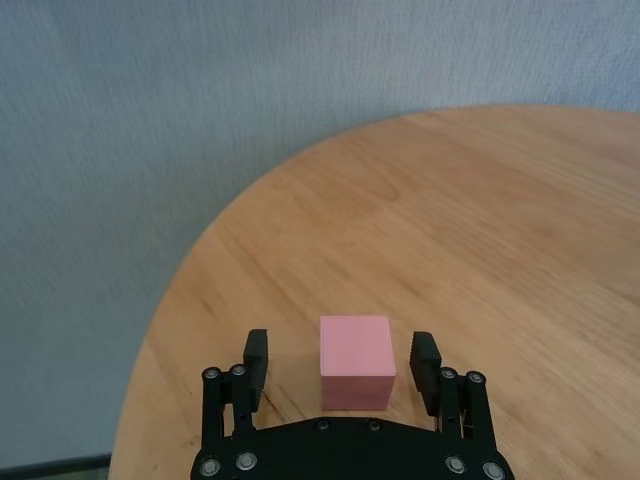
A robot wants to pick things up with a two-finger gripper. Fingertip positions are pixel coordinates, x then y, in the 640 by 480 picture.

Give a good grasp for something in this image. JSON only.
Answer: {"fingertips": [[296, 373], [409, 372]]}

